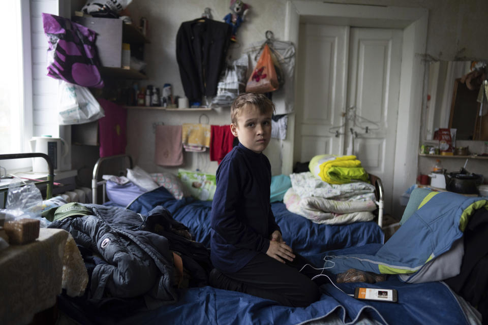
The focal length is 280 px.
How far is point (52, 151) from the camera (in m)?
2.084
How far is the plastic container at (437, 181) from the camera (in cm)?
283.8
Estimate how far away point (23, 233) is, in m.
0.744
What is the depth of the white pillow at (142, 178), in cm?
243.4
